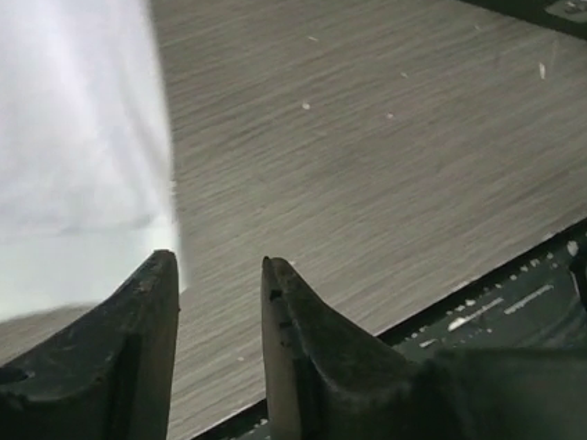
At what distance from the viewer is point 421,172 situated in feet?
1.09

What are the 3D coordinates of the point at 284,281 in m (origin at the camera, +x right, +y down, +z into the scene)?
(-0.002, 0.012, 0.123)

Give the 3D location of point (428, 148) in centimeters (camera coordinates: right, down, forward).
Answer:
(7.2, -3.9, 33.3)

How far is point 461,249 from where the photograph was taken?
351mm

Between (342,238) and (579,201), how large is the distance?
17.1 centimetres

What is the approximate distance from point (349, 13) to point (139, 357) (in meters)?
0.25

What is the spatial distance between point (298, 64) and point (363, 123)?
0.155 feet

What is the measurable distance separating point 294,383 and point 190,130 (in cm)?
20.1

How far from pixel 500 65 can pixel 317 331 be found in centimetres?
29.8

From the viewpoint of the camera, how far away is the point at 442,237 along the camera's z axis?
344 mm

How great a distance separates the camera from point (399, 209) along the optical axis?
12.92 inches

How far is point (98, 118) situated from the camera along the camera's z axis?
25.0 centimetres

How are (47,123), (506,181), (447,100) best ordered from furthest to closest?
(506,181) > (447,100) > (47,123)

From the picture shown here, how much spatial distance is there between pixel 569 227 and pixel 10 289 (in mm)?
327

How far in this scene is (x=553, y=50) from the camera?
0.37 metres

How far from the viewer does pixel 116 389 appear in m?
0.07

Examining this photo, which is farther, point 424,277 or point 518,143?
point 518,143

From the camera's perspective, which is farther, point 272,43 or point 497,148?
point 497,148

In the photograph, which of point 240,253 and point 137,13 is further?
point 240,253

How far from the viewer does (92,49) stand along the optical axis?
24.5 centimetres

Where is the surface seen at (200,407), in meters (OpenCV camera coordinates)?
(-0.045, 0.089, 0.286)

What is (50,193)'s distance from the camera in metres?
0.24

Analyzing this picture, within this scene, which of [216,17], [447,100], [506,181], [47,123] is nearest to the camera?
[47,123]
